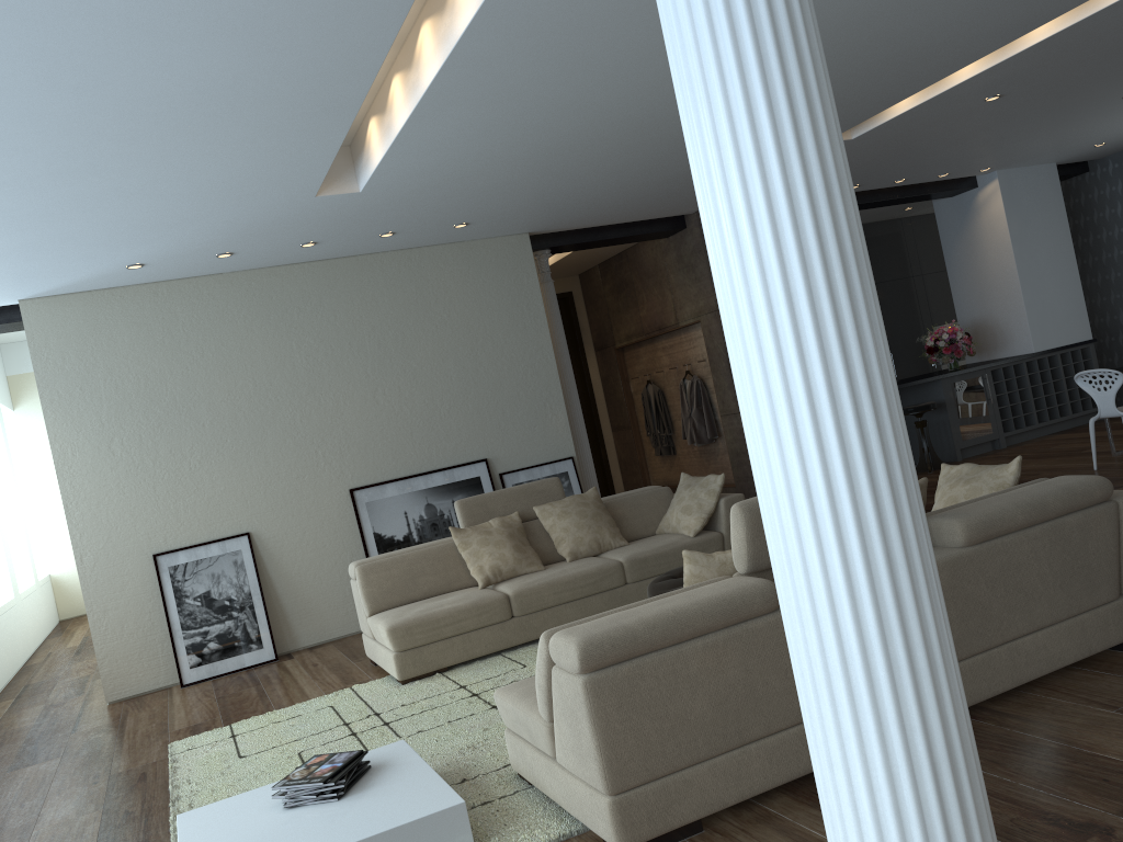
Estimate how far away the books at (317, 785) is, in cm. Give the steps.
Edges: (282, 794), (354, 767)
Real size ≈ 29.1 cm
Apparent size = sqrt((354 - 282)^2 + (794 - 767)^2) = 77 px
Focal length ≈ 970 px
Depth = focal length * real size / apparent size = 970 * 29.1 / 77 = 366.6 cm
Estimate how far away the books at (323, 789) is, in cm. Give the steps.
Edges: (284, 802), (369, 767)
Real size ≈ 34.6 cm
Apparent size = sqrt((369 - 284)^2 + (802 - 767)^2) = 92 px
Depth = focal length * real size / apparent size = 970 * 34.6 / 92 = 364.8 cm
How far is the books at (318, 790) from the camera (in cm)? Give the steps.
Edges: (274, 796), (370, 762)
Real size ≈ 38.4 cm
Apparent size = sqrt((370 - 274)^2 + (796 - 762)^2) = 102 px
Depth = focal length * real size / apparent size = 970 * 38.4 / 102 = 365.2 cm
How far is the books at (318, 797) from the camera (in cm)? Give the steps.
Edges: (283, 800), (346, 790)
Real size ≈ 24.2 cm
Apparent size = sqrt((346 - 283)^2 + (800 - 790)^2) = 64 px
Depth = focal length * real size / apparent size = 970 * 24.2 / 64 = 366.8 cm
